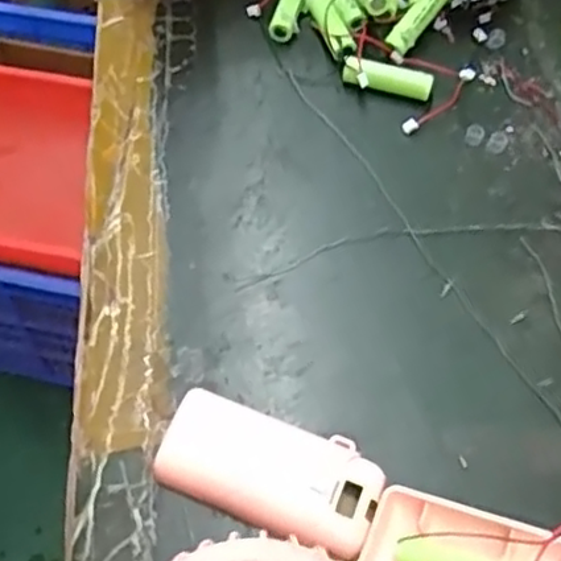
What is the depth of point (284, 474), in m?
0.324
